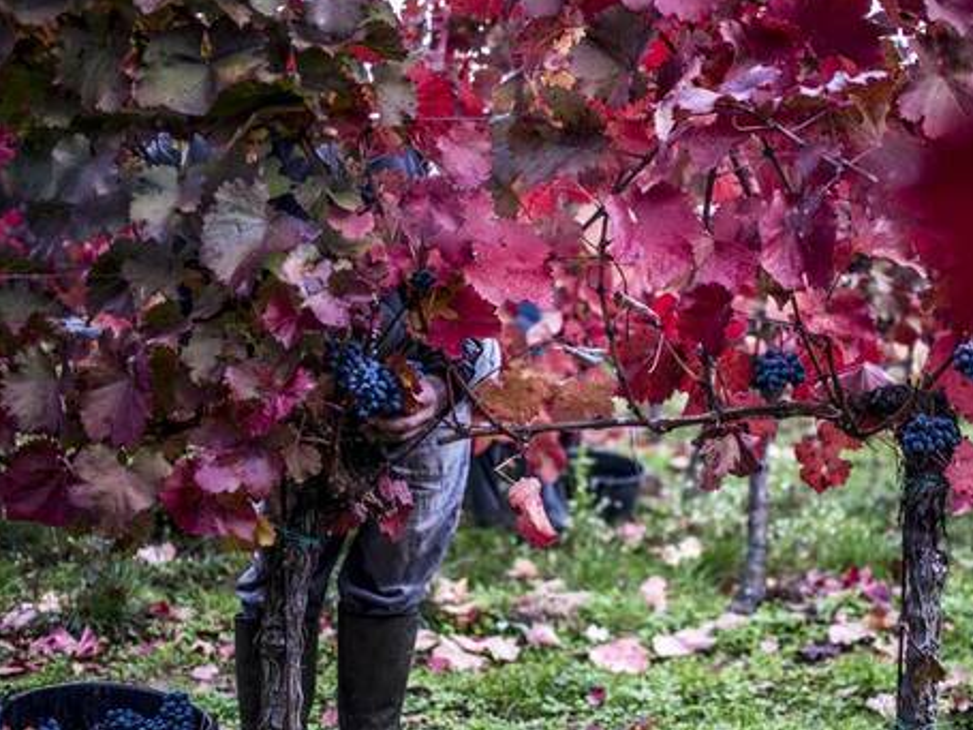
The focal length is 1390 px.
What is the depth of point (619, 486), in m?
5.059
